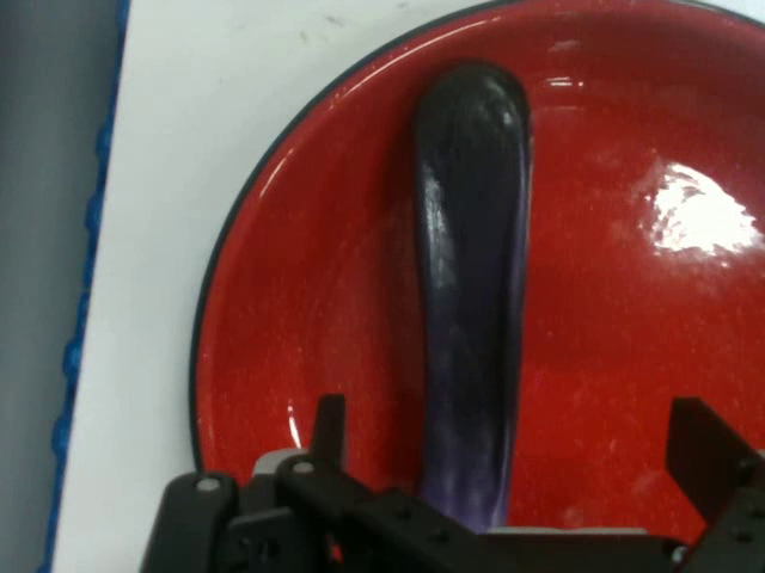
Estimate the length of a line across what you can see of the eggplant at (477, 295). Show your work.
True span ≈ 3.1 cm
Endpoints: (424, 297), (523, 295)
Span in the image = sqrt((523 - 424)^2 + (297 - 295)^2) = 99 px
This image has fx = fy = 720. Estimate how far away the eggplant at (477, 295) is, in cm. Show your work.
Depth = focal length * true span / span in the image = 720 * 3.1 / 99 = 22.5 cm
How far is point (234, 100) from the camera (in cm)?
27.7
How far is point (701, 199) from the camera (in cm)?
25.2
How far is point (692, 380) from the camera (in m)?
0.246
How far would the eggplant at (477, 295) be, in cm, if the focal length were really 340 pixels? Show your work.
Depth = focal length * true span / span in the image = 340 * 3.1 / 99 = 10.6 cm
